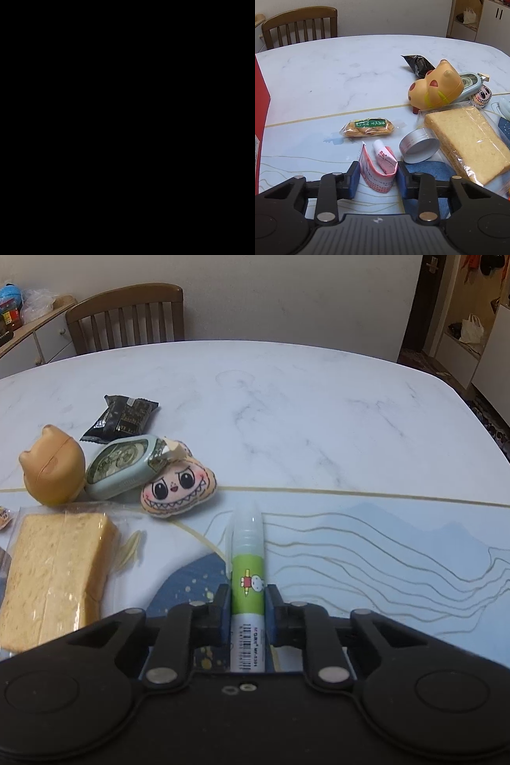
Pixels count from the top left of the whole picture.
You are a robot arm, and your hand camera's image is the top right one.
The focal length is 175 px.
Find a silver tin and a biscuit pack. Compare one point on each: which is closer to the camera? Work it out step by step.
Silver tin: pixel (419, 148), depth ≈ 16.0 cm
Biscuit pack: pixel (367, 128), depth ≈ 19.0 cm
Compare the depths: 16.0 < 19.0
Answer: silver tin
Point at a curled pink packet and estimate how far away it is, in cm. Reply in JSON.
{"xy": [370, 171], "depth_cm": 14.0}
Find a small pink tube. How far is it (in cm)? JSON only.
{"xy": [384, 157], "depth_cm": 14.6}
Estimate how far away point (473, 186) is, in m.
0.079
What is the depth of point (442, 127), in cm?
18.5
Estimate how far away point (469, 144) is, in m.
0.169
